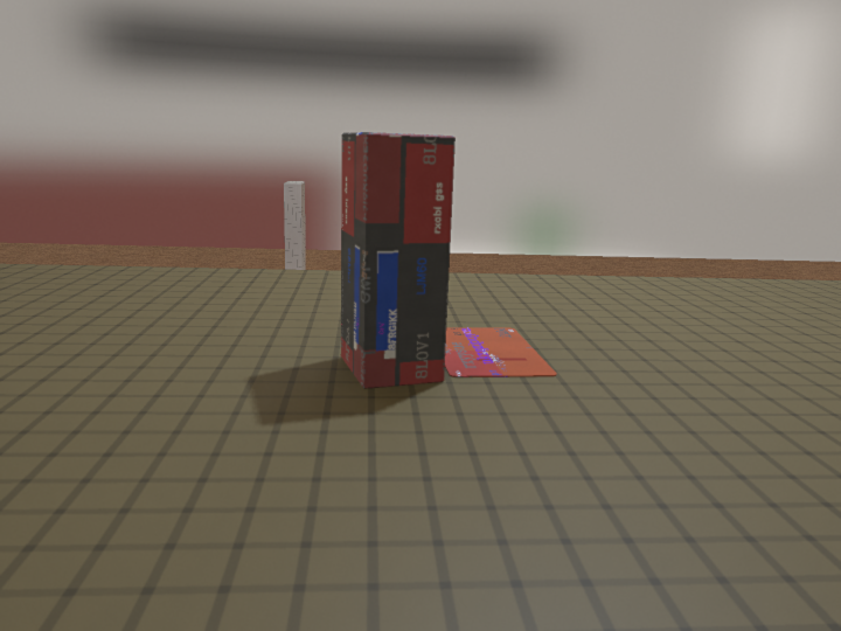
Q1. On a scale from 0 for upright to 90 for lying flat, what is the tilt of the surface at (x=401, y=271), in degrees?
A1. 0 deg

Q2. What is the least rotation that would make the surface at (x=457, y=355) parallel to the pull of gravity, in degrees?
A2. 90 deg

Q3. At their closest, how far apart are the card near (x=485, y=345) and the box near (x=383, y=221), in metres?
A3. 0.006 m

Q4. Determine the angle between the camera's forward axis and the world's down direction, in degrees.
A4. 75 deg

